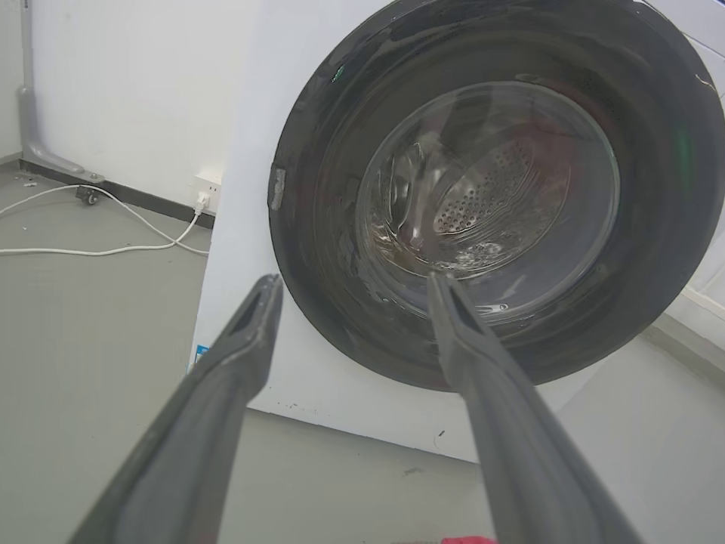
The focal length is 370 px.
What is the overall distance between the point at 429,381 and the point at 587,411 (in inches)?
29.69

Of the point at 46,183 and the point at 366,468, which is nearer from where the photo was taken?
the point at 366,468

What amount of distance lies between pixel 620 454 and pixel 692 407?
0.539 metres

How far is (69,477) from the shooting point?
51.6cm

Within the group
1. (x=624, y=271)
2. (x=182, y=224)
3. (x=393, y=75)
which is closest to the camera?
(x=393, y=75)

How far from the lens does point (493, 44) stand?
1.146ft

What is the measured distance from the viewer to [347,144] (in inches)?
16.04

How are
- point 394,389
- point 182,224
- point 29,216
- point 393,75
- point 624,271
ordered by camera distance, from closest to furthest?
point 393,75 → point 624,271 → point 394,389 → point 29,216 → point 182,224

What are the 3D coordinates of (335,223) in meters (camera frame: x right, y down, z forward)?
(-0.033, -0.060, 0.460)

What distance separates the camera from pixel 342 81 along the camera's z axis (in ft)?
1.197

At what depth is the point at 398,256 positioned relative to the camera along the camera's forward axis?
1.749ft

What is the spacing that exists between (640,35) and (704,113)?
0.326 feet

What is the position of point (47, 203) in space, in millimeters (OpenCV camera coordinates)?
(-887, -192, 1017)

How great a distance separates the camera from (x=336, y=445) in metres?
0.701

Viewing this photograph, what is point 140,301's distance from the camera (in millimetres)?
843

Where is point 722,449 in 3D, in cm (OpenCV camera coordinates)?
(107.5, 53.4, 105.8)

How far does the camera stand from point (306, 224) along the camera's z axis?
44.7cm

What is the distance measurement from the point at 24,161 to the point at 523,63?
1.350m

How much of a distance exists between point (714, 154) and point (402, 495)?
0.663 m

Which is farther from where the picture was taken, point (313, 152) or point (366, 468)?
point (366, 468)

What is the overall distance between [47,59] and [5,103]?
0.156 meters

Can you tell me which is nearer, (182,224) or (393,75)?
(393,75)

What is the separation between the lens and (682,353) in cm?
148.5
